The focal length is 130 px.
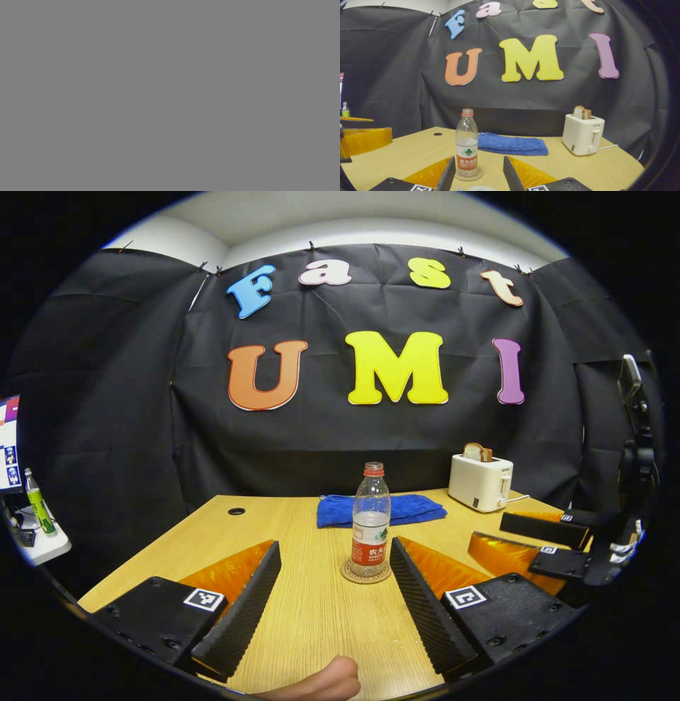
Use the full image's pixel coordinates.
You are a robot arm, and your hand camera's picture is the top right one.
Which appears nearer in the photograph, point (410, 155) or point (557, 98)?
point (410, 155)

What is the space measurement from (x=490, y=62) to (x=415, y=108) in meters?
0.77

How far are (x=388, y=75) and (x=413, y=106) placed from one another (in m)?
0.39

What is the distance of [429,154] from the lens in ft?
1.26

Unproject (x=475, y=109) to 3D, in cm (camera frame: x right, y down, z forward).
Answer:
(-21.4, 10.2, 76.6)

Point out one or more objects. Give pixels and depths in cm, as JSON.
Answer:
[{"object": "white toaster", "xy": [582, 134], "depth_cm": 39.5}, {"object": "coaster", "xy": [469, 175], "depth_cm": 28.2}]

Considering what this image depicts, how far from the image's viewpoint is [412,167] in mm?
255

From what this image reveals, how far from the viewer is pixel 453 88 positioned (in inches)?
33.12

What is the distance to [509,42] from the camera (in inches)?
29.42

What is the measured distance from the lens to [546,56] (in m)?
0.67

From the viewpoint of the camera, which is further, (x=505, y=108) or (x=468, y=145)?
(x=505, y=108)

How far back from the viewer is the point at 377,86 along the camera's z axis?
570 mm

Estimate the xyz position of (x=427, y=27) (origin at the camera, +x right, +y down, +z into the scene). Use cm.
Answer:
(-85.1, -90.5, 98.2)

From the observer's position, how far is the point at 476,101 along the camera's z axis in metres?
0.77

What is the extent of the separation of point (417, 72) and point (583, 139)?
1277mm

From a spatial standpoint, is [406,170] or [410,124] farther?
[410,124]

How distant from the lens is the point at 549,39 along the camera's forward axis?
66.4 centimetres

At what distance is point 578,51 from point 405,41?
4.565 feet
